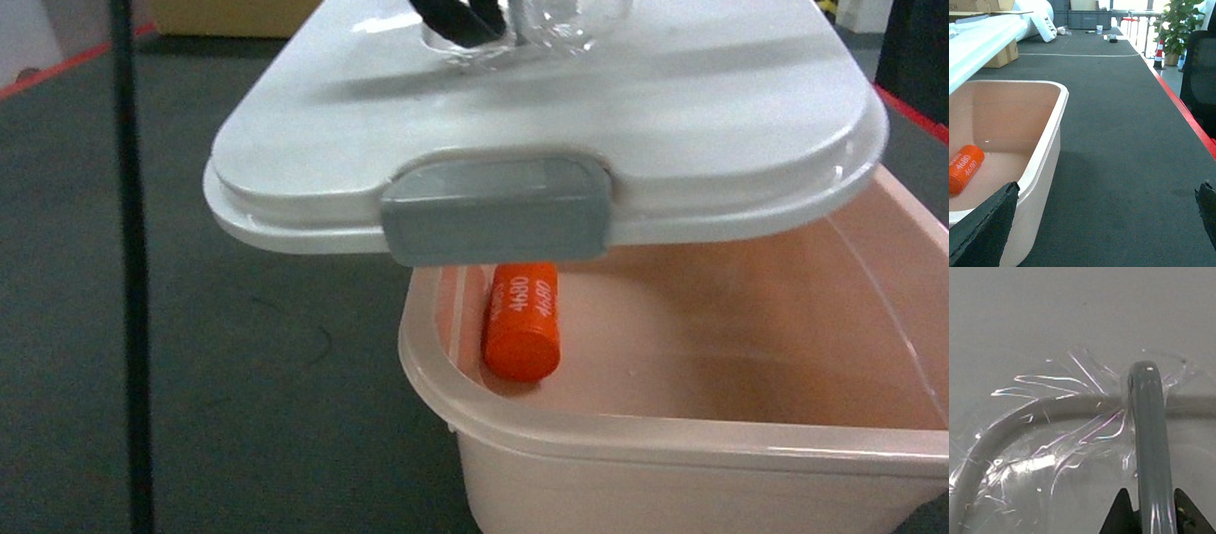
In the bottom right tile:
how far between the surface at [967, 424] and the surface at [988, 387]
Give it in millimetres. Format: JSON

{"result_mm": 13}

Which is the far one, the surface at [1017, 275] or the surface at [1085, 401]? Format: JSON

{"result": "surface at [1017, 275]"}

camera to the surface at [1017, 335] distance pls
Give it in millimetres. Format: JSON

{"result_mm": 157}

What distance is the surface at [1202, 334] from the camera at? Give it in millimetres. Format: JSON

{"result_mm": 159}

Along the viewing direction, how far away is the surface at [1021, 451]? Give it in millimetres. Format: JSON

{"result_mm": 135}

